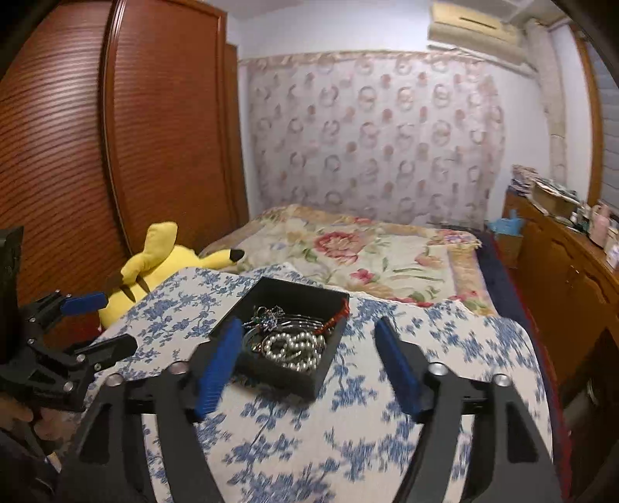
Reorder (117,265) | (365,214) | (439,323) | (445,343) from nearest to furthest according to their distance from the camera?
(445,343) < (439,323) < (117,265) < (365,214)

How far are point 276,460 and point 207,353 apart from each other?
0.559ft

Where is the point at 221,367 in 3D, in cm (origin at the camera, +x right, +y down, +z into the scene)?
(-3.6, 4.5, 8.8)

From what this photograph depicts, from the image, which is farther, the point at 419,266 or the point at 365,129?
the point at 365,129

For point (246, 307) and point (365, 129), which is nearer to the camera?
point (246, 307)

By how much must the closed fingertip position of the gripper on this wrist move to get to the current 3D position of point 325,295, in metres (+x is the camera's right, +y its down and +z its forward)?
(0.022, 0.008, 0.176)

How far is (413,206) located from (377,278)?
131.8 cm

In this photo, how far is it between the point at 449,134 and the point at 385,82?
676 millimetres

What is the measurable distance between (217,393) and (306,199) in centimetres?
223.4

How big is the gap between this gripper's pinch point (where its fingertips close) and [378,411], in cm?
16.0

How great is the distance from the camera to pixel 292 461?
0.16 metres

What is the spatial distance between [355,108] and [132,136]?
5.537 ft

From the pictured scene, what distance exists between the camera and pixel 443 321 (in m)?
0.31

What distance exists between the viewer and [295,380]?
21.0 centimetres

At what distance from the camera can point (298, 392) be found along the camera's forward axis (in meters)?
0.23

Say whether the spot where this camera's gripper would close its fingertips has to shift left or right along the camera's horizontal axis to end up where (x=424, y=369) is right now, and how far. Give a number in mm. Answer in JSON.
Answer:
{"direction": "right", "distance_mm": 42}

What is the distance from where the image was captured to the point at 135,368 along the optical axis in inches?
9.66

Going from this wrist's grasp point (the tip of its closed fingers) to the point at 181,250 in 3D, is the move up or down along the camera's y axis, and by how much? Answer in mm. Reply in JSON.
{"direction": "up", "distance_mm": 70}

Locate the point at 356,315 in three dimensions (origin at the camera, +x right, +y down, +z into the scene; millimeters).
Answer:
(71, 80, 338)

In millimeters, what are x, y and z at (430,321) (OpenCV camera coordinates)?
(179, 89, 310)

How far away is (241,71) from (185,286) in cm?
237.0

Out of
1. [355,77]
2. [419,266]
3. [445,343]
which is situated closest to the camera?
[445,343]

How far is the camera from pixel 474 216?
1.70m

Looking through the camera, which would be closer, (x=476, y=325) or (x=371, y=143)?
(x=476, y=325)

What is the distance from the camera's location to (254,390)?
0.779 ft

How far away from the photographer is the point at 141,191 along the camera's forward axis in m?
0.75

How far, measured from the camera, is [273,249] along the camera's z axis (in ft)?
3.63
